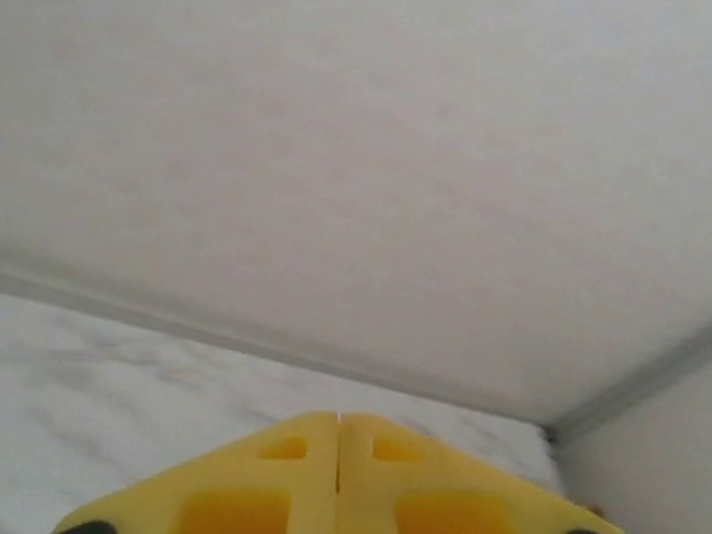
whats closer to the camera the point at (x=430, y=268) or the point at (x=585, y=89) the point at (x=585, y=89)
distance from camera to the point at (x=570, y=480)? about 111.1 centimeters
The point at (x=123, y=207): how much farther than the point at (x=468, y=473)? about 56.4 centimeters
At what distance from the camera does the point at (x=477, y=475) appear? about 7.6 centimeters
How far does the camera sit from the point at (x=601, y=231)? about 77.1 centimeters
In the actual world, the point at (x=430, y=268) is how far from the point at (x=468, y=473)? about 70.6 centimeters
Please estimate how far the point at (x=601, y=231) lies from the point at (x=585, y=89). about 21.2 centimeters
